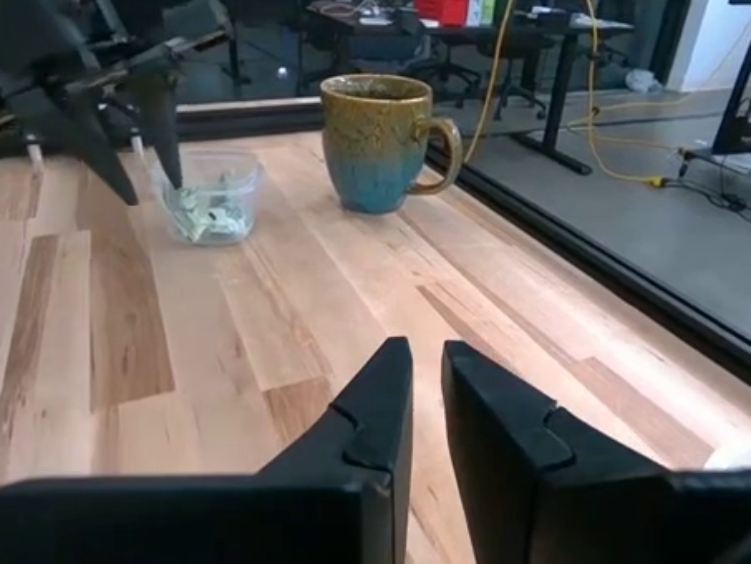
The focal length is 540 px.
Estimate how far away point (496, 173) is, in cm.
312.0
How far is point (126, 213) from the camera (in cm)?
49.5
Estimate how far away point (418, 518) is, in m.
0.249
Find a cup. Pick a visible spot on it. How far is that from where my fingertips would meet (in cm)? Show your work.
Where the fingertips would meet: pixel (434, 358), depth ≈ 10.9 cm
Cup: pixel (382, 123), depth ≈ 45.6 cm
Forward = object depth − fingertip depth = 45.6 − 10.9 = 34.7 cm
Right of the fingertips ≈ -1.1 cm
Down from the fingertips ≈ -13.9 cm
Straight-line distance = √(forward² + right² + down²) = √(34.7² + (-1.1)² + (-13.9)²) = 37.4 cm
